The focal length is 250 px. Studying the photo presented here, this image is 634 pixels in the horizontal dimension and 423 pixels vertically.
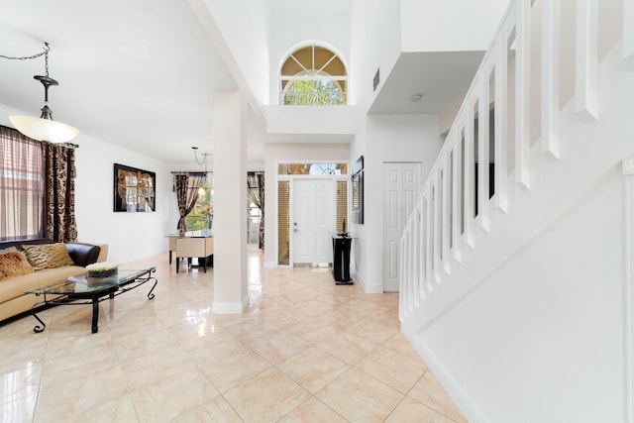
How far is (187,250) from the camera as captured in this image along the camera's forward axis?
194 inches

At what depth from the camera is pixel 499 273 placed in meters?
1.31

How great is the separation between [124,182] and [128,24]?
498cm

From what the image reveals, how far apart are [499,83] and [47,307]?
500 cm

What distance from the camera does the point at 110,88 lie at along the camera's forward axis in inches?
117

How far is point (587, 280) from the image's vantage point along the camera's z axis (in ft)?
2.96

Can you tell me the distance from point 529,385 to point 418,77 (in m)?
2.71

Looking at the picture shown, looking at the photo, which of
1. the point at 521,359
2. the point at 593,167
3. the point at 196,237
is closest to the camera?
the point at 593,167

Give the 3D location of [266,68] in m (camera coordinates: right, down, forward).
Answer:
(-0.95, -2.70, 4.68)

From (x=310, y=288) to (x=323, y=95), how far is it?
12.4 feet

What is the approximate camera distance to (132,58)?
2.40 metres

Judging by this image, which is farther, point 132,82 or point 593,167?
point 132,82

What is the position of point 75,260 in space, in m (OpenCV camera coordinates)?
(-3.67, 0.74, 3.75)

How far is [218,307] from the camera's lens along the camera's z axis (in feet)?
9.57

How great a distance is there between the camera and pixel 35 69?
8.43 ft

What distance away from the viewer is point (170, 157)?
6691mm

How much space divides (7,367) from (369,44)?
4.97 m

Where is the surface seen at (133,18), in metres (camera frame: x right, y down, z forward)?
(-1.41, -1.48, 1.89)

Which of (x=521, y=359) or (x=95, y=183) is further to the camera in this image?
(x=95, y=183)

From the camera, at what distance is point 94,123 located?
13.6ft

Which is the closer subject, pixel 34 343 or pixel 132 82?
pixel 34 343

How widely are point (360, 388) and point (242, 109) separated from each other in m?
3.05

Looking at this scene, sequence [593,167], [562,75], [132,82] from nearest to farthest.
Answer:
1. [593,167]
2. [562,75]
3. [132,82]
